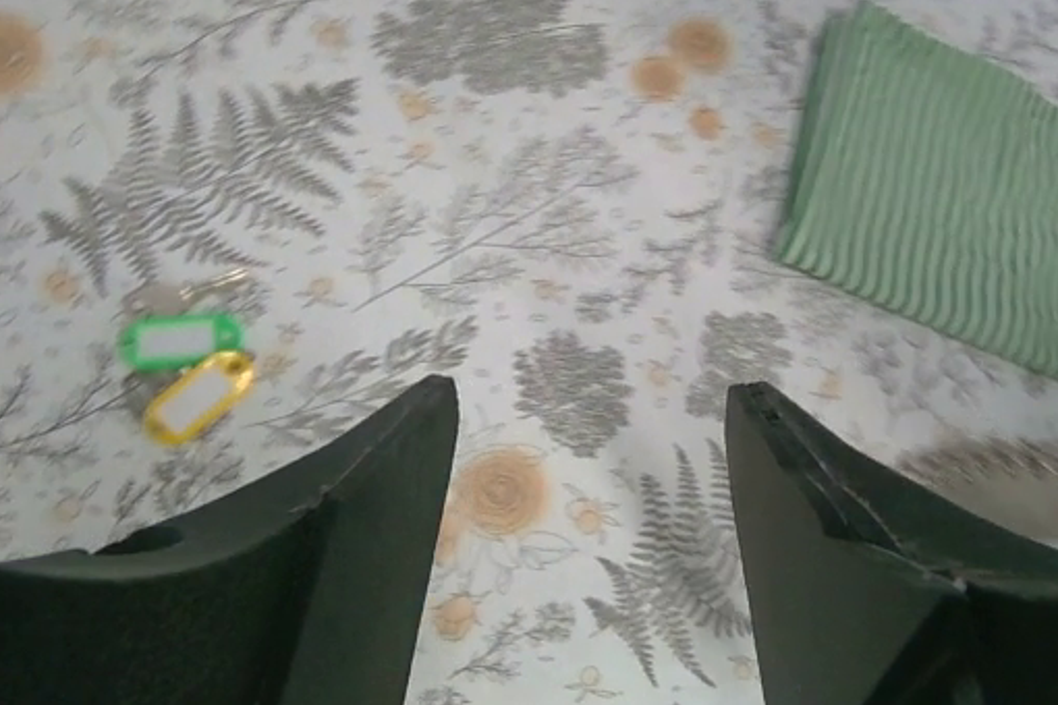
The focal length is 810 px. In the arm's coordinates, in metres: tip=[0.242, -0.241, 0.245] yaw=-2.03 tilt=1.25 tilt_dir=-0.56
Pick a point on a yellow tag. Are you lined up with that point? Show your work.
Yellow tag: at (208, 390)
Where the gripper would land if lowered vertically: (436, 515)
Gap right in the picture ≈ -0.101 m
Gap up in the picture ≈ 0.048 m
Picture right, in the arm's axes = (cos(yaw), sin(yaw)) = (cos(-2.03), sin(-2.03)) = (-0.443, -0.896)
Picture up, in the arm's axes = (-sin(yaw), cos(yaw)) = (0.896, -0.443)
Move = gap right · picture right + gap up · picture up = -0.101 · (-0.443, -0.896) + 0.048 · (0.896, -0.443) = (0.088, 0.069) m
New position = tip + move = (0.242, -0.241) + (0.088, 0.069) = (0.330, -0.172) m
Length of the move = √(0.088² + 0.069²) = 0.112 m
Lined up (within 0.02 m)? 0.112 ≥ 0.02, so no
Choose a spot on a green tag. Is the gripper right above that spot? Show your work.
Green tag: at (156, 343)
Where the gripper would land if lowered vertically: (436, 515)
Gap right in the picture ≈ -0.125 m
Gap up in the picture ≈ 0.069 m
Picture right, in the arm's axes = (cos(yaw), sin(yaw)) = (cos(-2.03), sin(-2.03)) = (-0.443, -0.896)
Picture up, in the arm's axes = (-sin(yaw), cos(yaw)) = (0.896, -0.443)
Move = gap right · picture right + gap up · picture up = -0.125 · (-0.443, -0.896) + 0.069 · (0.896, -0.443) = (0.117, 0.081) m
New position = tip + move = (0.242, -0.241) + (0.117, 0.081) = (0.359, -0.160) m
Length of the move = √(0.117² + 0.081²) = 0.142 m
Lined up (within 0.02 m)? 0.142 ≥ 0.02, so no
